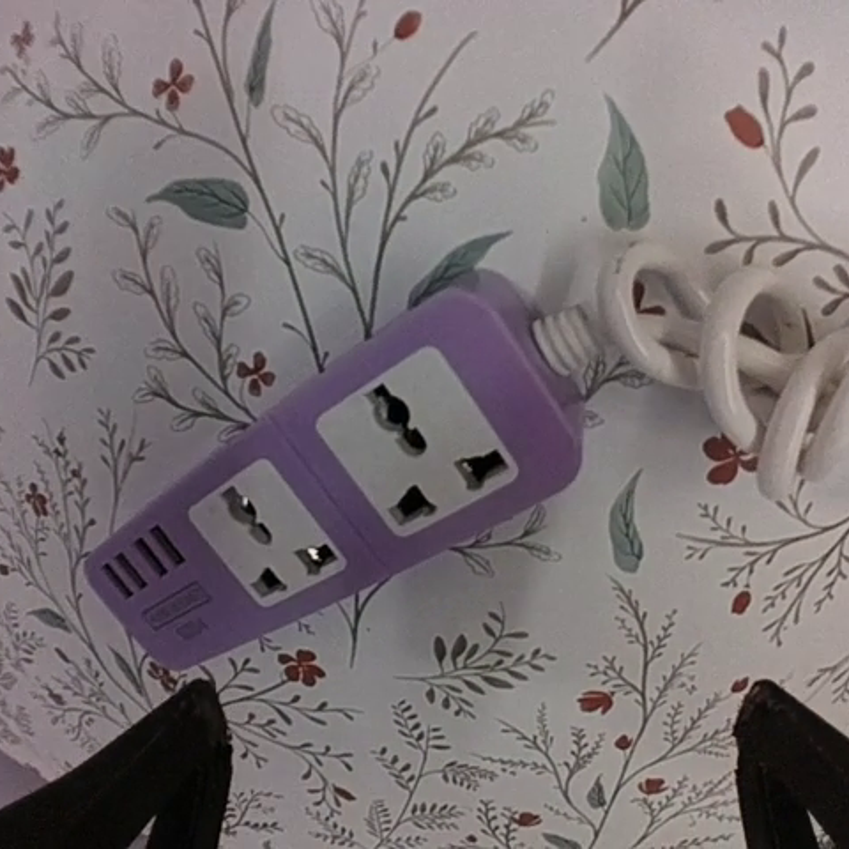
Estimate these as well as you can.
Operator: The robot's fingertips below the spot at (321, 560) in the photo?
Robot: yep
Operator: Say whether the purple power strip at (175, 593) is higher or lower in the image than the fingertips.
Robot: higher
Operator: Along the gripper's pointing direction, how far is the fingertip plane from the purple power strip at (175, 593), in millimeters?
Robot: 57 mm
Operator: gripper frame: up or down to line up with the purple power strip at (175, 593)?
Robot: down
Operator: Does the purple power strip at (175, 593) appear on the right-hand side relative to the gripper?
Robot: nope
